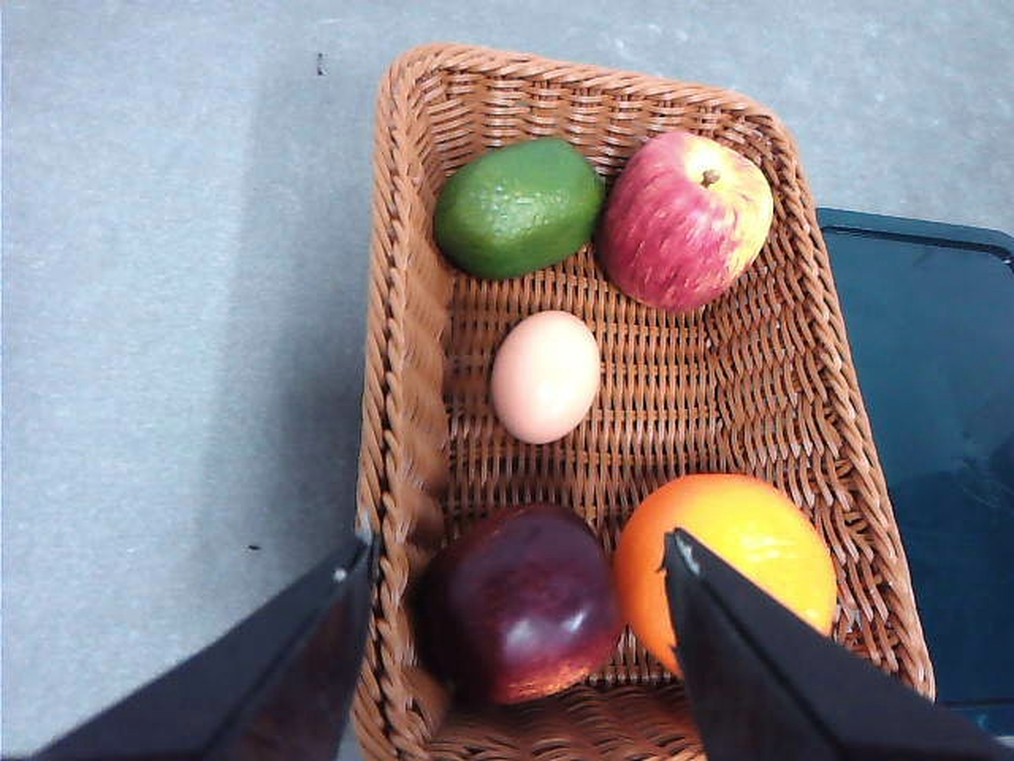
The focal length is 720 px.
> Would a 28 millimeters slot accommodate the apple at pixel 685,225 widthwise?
no
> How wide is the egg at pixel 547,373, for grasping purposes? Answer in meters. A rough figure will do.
0.04 meters wide.
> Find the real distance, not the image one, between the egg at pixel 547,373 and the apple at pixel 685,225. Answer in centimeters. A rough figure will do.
Close to 8 centimeters.
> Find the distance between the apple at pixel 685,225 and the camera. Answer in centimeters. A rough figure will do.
Maybe 30 centimeters.
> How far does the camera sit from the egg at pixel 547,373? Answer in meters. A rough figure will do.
Close to 0.28 meters.
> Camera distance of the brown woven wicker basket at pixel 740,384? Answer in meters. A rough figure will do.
It's 0.33 meters away.
